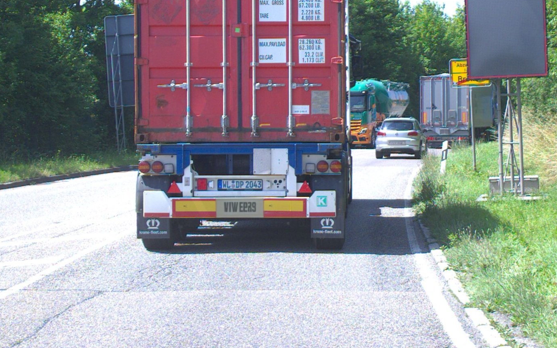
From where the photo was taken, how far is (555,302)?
35.5 feet

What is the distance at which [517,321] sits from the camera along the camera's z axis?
416 inches

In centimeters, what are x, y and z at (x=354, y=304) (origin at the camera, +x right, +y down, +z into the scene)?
(63, 108, 1156)

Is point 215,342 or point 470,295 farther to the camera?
point 470,295

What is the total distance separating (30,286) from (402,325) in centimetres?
407

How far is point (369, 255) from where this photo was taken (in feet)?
51.4

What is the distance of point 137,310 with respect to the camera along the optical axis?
11.2m

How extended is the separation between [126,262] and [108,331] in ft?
16.3

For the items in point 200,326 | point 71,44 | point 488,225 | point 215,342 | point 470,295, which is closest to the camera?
point 215,342

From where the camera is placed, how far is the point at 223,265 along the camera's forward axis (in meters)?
14.9

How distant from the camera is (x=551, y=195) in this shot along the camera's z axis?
78.7ft

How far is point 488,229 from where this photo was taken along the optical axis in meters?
16.8

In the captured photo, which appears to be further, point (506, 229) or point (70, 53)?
point (70, 53)

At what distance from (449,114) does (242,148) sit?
51.9 meters

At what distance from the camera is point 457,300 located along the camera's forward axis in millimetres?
11898

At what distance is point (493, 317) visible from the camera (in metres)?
10.8

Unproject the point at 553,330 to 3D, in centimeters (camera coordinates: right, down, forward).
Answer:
(190, 107, 961)

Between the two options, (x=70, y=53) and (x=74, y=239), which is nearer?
(x=74, y=239)

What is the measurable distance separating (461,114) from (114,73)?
22497 millimetres

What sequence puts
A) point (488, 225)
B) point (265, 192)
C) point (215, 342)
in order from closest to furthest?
1. point (215, 342)
2. point (265, 192)
3. point (488, 225)

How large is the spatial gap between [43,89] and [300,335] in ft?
128

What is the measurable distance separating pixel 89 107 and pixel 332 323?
40.2 metres

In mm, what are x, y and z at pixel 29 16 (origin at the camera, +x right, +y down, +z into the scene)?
(-8282, -5204, 46259)
